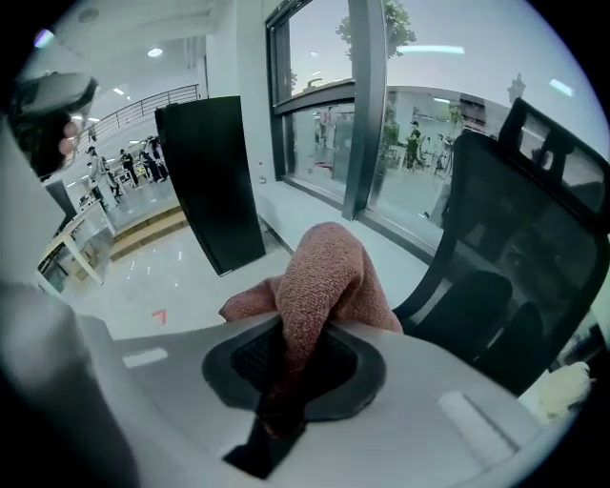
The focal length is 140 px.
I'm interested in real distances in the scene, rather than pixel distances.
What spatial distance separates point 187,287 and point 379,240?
1325 millimetres

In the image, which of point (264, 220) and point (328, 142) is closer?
point (328, 142)

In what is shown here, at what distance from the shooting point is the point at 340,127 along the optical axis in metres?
0.713

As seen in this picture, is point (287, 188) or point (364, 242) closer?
point (364, 242)

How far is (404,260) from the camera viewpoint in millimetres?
545

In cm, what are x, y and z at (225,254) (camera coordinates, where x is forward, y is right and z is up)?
(90.0, -51.8, -9.9)

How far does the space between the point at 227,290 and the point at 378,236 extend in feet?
3.277

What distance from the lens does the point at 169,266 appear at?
1.038m

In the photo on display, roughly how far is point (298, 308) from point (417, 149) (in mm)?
719

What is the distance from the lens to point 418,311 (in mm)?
228

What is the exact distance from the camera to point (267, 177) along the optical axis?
50.63 inches

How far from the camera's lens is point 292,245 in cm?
104.9

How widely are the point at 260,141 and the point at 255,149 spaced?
3.21 inches

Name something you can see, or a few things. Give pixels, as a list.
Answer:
- cloth [328,277]

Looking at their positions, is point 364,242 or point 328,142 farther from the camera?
point 328,142

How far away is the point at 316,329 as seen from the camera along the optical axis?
0.255 ft

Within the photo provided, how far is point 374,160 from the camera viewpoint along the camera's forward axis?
2.001 ft

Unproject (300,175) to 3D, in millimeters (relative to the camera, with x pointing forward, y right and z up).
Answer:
(1339, -16, 632)
